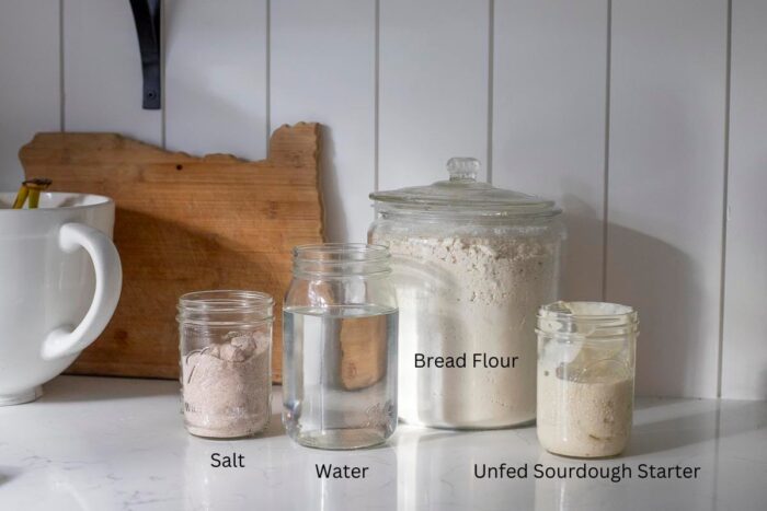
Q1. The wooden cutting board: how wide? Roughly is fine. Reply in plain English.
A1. The physical width of the wooden cutting board comes out to 0.3 meters.

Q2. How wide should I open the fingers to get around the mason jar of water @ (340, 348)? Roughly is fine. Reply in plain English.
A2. The mason jar of water @ (340, 348) has a width of 0.1 meters.

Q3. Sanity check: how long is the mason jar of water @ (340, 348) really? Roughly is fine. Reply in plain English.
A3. The estimated length of the mason jar of water @ (340, 348) is 0.2 meters.

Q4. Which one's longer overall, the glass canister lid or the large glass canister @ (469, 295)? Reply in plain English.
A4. Measured along its longest side, the larger of the glass canister lid and the large glass canister @ (469, 295) is the large glass canister.

